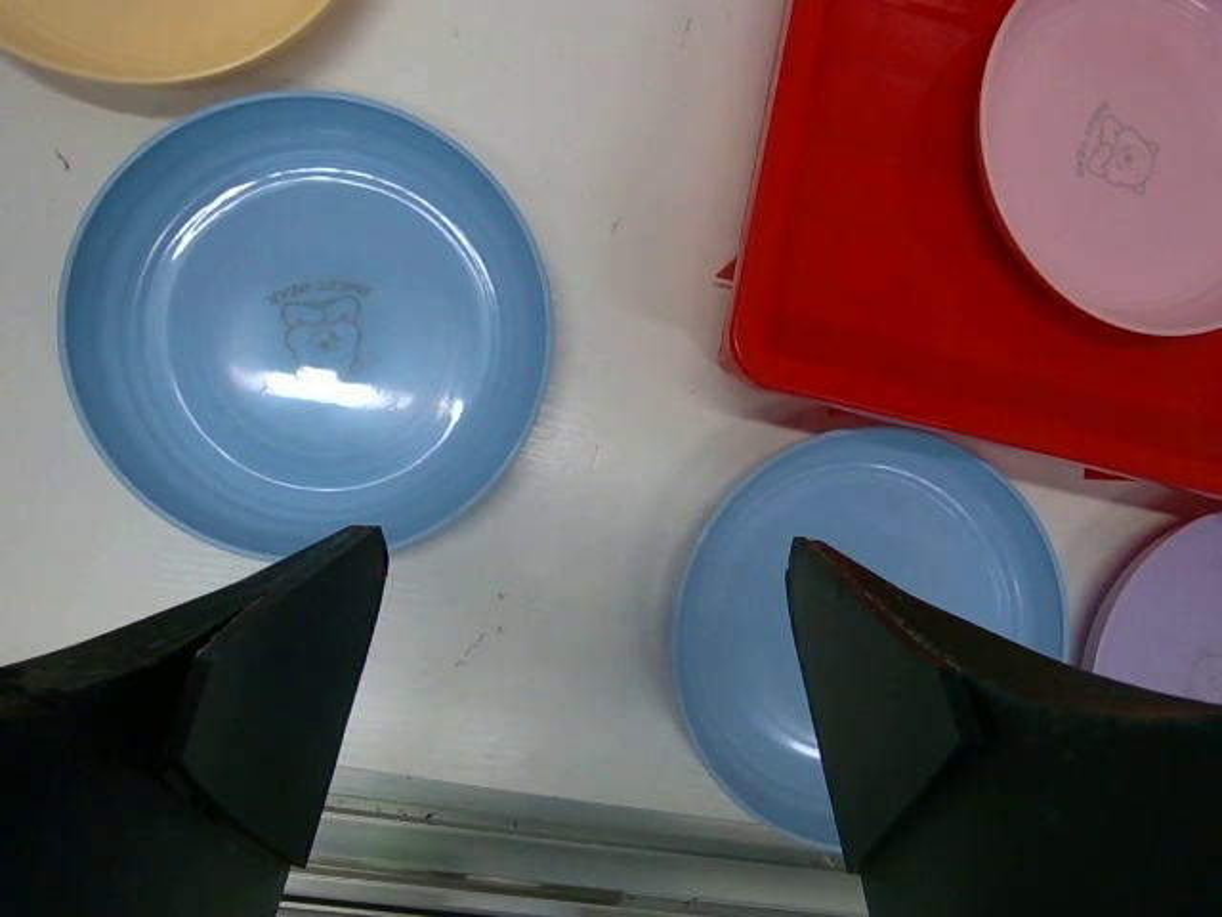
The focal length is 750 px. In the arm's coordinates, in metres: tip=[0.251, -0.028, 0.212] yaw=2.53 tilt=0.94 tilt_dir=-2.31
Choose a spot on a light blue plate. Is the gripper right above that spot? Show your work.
Light blue plate: at (308, 306)
Going straight down, the gripper lands at: (525, 523)
Gap right in the image ≈ -0.099 m
Gap up in the image ≈ 0.096 m
Image right, in the arm's axes = (cos(yaw), sin(yaw)) = (cos(2.53), sin(2.53)) = (-0.819, 0.574)
Image up, in the arm's axes = (-sin(yaw), cos(yaw)) = (-0.574, -0.819)
Move = gap right · image right + gap up · image up = -0.099 · (-0.819, 0.574) + 0.096 · (-0.574, -0.819) = (0.026, -0.135) m
Goal = tip + move = (0.251, -0.028) + (0.026, -0.135) = (0.277, -0.163) m
Distance to move = √(0.026² + (-0.135)²) = 0.137 m
Lined up (within 0.02 m)? 0.137 ≥ 0.02, so no
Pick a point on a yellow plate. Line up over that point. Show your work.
Yellow plate: at (96, 39)
Going straight down, the gripper lands at: (525, 523)
Gap right in the image ≈ -0.186 m
Gap up in the image ≈ 0.204 m
Image right, in the arm's axes = (cos(yaw), sin(yaw)) = (cos(2.53), sin(2.53)) = (-0.819, 0.574)
Image up, in the arm's axes = (-sin(yaw), cos(yaw)) = (-0.574, -0.819)
Move = gap right · image right + gap up · image up = -0.186 · (-0.819, 0.574) + 0.204 · (-0.574, -0.819) = (0.035, -0.274) m
Goal = tip + move = (0.251, -0.028) + (0.035, -0.274) = (0.286, -0.302) m
Distance to move = √(0.035² + (-0.274)²) = 0.276 m
Lined up before the move (within 0.02 m)? 0.276 ≥ 0.02, so no
